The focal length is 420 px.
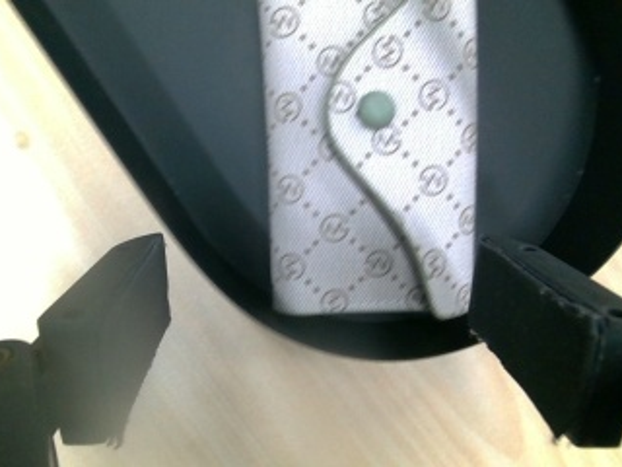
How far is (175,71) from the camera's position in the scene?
0.460 feet

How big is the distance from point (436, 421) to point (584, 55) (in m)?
0.142

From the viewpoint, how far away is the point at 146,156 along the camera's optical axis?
5.61 inches

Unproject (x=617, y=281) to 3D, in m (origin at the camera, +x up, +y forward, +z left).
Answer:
(-0.018, 0.166, -0.114)

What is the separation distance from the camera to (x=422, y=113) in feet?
0.404

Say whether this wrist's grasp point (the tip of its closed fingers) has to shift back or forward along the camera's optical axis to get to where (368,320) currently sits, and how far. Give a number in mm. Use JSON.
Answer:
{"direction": "forward", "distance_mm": 31}

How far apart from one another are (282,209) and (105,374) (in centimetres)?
7.6

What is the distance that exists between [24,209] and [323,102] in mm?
112

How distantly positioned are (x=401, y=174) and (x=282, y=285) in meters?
0.050

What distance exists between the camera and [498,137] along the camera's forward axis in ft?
0.494

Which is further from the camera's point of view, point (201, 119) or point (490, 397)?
point (490, 397)

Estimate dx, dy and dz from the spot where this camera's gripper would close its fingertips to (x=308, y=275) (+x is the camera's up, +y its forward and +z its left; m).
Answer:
(-0.007, 0.020, 0.002)

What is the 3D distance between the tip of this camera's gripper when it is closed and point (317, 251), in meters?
0.019

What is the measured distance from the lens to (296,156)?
0.417ft

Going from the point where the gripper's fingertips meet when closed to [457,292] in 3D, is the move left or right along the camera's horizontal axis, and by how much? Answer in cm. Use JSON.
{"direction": "right", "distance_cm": 4.4}

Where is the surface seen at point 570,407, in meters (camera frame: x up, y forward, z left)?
(-0.028, 0.070, -0.041)

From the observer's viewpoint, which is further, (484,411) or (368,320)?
(484,411)

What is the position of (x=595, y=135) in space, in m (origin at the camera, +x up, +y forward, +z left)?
(0.034, 0.153, -0.098)

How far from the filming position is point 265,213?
15.0cm

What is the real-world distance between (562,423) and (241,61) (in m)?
0.130

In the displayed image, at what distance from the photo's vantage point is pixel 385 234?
0.430 feet

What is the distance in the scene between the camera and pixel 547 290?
74 millimetres

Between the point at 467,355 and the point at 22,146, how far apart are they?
7.10 inches

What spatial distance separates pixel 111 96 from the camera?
5.50 inches
